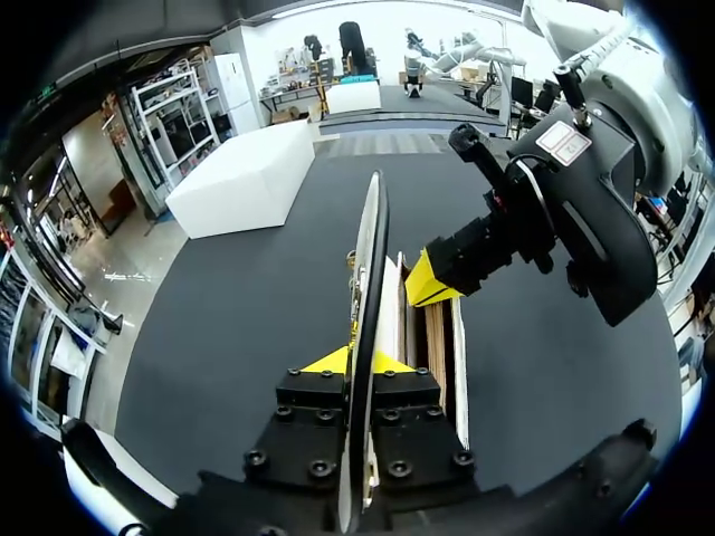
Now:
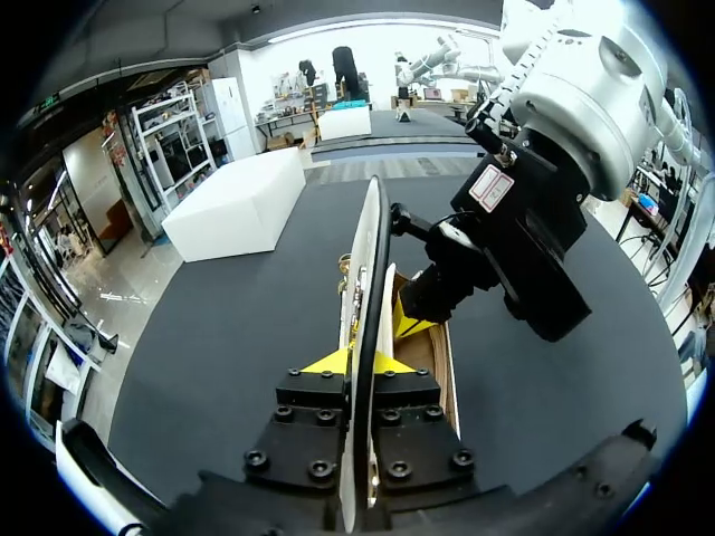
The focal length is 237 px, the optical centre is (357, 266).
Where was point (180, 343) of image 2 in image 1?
[185, 324]
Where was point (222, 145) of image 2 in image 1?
[226, 120]
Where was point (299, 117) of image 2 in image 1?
[305, 92]
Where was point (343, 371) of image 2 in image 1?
on the gripper
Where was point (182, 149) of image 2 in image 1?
[185, 125]
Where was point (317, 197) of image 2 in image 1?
[327, 170]
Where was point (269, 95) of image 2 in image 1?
[274, 70]
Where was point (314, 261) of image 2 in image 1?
[325, 237]
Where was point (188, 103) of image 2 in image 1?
[190, 80]
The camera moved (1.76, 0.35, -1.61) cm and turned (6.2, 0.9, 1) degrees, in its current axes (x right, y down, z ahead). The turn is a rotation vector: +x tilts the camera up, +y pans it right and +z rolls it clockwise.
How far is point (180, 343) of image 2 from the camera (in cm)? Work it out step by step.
Same point in image 1: (185, 324)
Lens distortion: too large to triangulate
Estimated depth ≈ 35.8 cm
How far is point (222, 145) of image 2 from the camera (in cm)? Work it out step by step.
Same point in image 1: (226, 120)
Lens distortion: too large to triangulate
Estimated depth ≈ 331.5 cm
